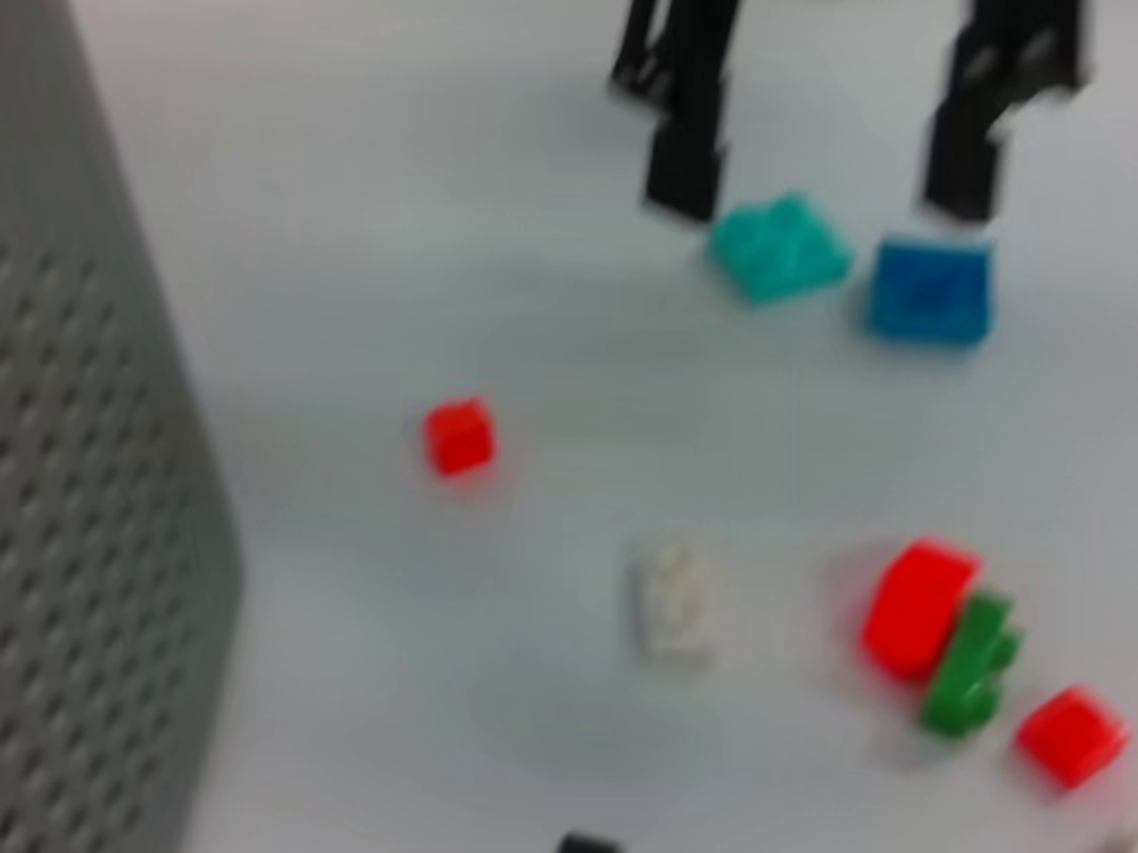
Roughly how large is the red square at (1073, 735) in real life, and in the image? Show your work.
True size: about 1.8 cm
Endpoints: (1043, 768), (1102, 705)
Apparent size = sqrt((1102 - 1043)^2 + (768 - 705)^2) = 86 px
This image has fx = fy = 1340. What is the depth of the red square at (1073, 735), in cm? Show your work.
Depth = focal length * true size / apparent size = 1340 * 1.8 / 86 = 28.0 cm
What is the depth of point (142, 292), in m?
0.249
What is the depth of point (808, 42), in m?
0.458
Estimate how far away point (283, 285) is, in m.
0.395
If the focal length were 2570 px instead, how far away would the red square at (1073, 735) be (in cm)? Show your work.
Depth = focal length * true size / apparent size = 2570 * 1.8 / 86 = 53.8 cm
